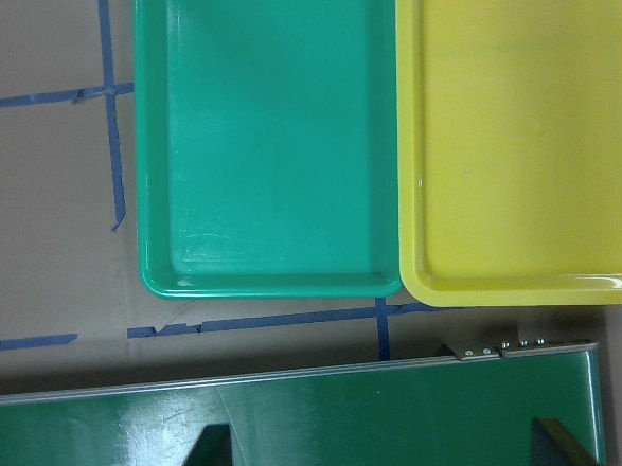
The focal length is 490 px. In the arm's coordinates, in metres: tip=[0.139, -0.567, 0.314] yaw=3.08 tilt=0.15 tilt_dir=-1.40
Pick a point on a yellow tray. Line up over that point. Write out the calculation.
Yellow tray: pixel (537, 105)
Going straight down, the gripper lands at: (367, 326)
Error right in the picture ≈ 0.165 m
Error up in the picture ≈ 0.204 m
Picture right, in the arm's axes = (cos(yaw), sin(yaw)) = (cos(3.08), sin(3.08)) = (-0.998, 0.062)
Picture up, in the arm's axes = (-sin(yaw), cos(yaw)) = (-0.062, -0.998)
Move = error right × picture right + error up × picture up = 0.165 × (-0.998, 0.062) + 0.204 × (-0.062, -0.998) = (-0.177, -0.193) m
Goal = tip + move = (0.139, -0.567) + (-0.177, -0.193) = (-0.038, -0.760) m
Distance to move = √((-0.177)² + (-0.193)²) = 0.262 m
Lined up before the move (within 0.02 m)? 0.262 ≥ 0.02, so no
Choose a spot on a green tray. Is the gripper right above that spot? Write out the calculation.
Green tray: pixel (267, 168)
Going straight down, the gripper lands at: (367, 326)
Error right in the picture ≈ -0.092 m
Error up in the picture ≈ 0.153 m
Picture right, in the arm's axes = (cos(yaw), sin(yaw)) = (cos(3.08), sin(3.08)) = (-0.998, 0.062)
Picture up, in the arm's axes = (-sin(yaw), cos(yaw)) = (-0.062, -0.998)
Move = error right × picture right + error up × picture up = -0.092 × (-0.998, 0.062) + 0.153 × (-0.062, -0.998) = (0.082, -0.158) m
Goal = tip + move = (0.139, -0.567) + (0.082, -0.158) = (0.221, -0.725) m
Distance to move = √(0.082² + (-0.158)²) = 0.178 m
Lined up (within 0.02 m)? 0.178 ≥ 0.02, so no
